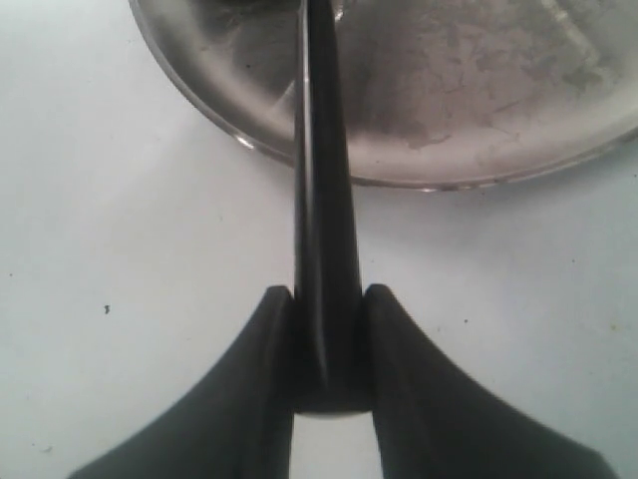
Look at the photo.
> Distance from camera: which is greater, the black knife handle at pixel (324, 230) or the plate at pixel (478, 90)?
The plate
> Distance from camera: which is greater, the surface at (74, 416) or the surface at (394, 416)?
The surface at (74, 416)
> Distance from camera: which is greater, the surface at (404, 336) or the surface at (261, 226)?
The surface at (261, 226)
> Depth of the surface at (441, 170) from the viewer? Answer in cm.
18.7 centimetres
